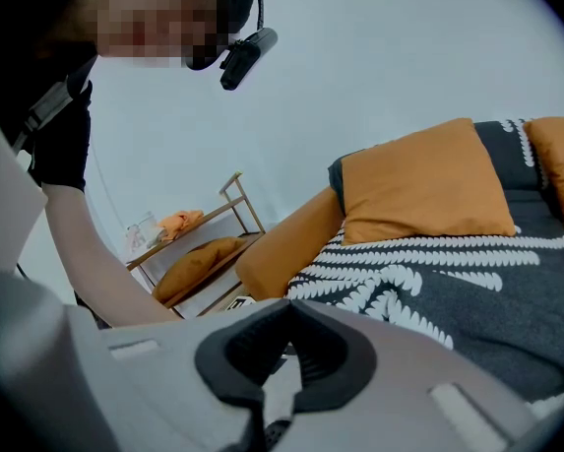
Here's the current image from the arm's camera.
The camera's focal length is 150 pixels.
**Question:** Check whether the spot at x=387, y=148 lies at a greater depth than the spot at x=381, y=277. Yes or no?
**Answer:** Yes

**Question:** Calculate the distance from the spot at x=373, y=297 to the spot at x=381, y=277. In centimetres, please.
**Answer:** ~6.1 cm

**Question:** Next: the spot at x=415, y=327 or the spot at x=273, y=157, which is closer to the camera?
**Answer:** The spot at x=415, y=327

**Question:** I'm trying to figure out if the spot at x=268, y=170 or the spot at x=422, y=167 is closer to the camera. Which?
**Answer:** The spot at x=422, y=167

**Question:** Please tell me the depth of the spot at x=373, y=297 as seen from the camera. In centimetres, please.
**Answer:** ~26.9 cm

